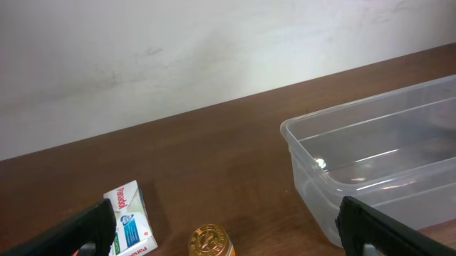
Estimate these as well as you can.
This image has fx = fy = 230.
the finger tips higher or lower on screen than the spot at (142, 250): higher
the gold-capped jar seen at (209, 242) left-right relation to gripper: left
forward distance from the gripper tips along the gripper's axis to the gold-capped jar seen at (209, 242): 0.08 m
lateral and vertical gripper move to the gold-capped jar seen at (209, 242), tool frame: 0.02 m left / 0.12 m down
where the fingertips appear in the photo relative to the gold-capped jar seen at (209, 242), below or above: above
